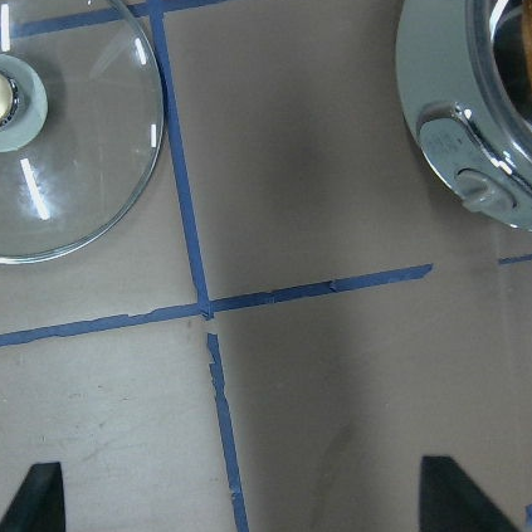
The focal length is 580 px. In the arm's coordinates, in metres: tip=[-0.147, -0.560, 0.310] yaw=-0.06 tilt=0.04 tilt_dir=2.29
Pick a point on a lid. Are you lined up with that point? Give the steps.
Lid: at (10, 98)
Spot straight below the gripper: (217, 304)
Error right in the picture ≈ -0.146 m
Error up in the picture ≈ 0.156 m
Picture right, in the arm's axes = (cos(yaw), sin(yaw)) = (cos(-0.06), sin(-0.06)) = (0.998, -0.060)
Picture up, in the arm's axes = (-sin(yaw), cos(yaw)) = (0.060, 0.998)
Move = error right · picture right + error up · picture up = -0.146 · (0.998, -0.060) + 0.156 · (0.060, 0.998) = (-0.136, 0.164) m
Goal = tip + move = (-0.147, -0.560) + (-0.136, 0.164) = (-0.283, -0.396) m
Length of the move = √((-0.136)² + 0.164²) = 0.213 m
Lined up (within 0.02 m)? 0.213 ≥ 0.02, so no
